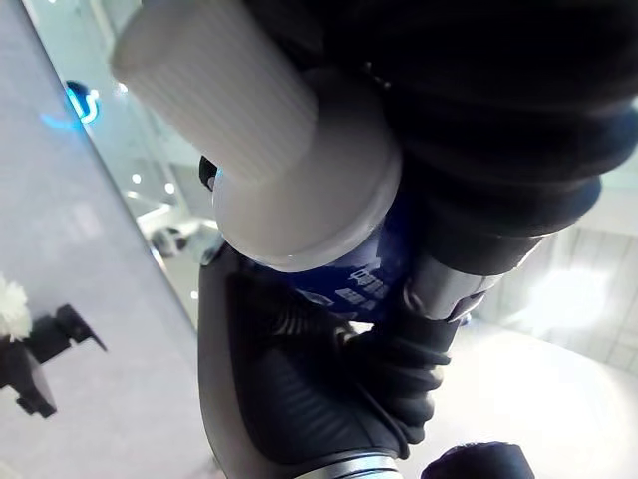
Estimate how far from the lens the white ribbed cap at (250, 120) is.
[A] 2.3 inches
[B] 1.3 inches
[A] 2.3 inches
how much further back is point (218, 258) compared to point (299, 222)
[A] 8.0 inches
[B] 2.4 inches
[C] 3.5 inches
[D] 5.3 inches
[B] 2.4 inches
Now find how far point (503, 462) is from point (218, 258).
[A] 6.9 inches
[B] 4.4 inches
[B] 4.4 inches
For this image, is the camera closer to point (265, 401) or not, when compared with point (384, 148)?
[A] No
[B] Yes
[A] No
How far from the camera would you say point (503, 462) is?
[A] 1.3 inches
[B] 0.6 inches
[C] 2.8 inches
[C] 2.8 inches
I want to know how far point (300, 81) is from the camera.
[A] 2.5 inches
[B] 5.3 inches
[A] 2.5 inches
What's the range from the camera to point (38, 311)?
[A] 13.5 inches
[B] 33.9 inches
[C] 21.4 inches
[A] 13.5 inches
